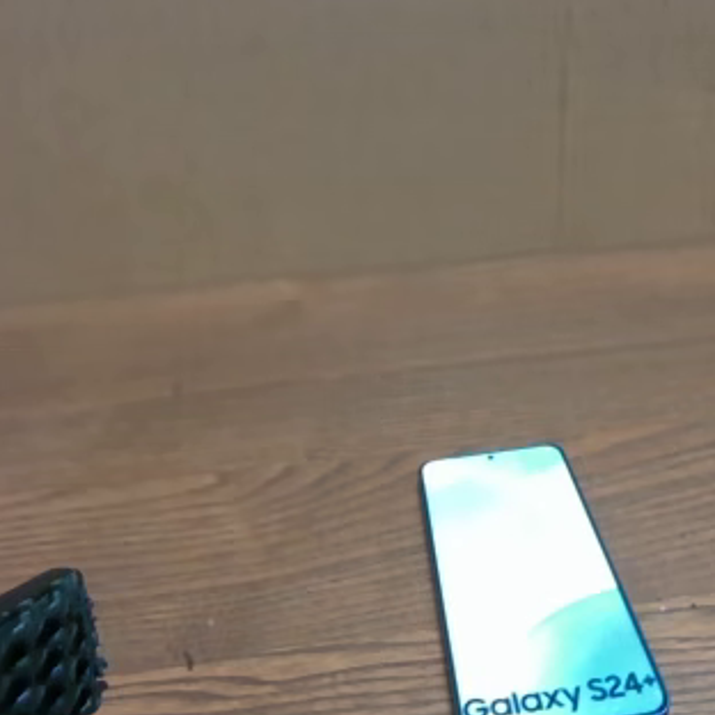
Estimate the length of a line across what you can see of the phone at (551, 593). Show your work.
Physical span: about 7.4 cm
Opposite edges: (442, 610), (618, 584)
Span in pixels = sqrt((618 - 442)^2 + (610 - 584)^2) = 178 px
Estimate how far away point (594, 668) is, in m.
0.27
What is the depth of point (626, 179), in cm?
62.1
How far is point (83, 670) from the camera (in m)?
0.09
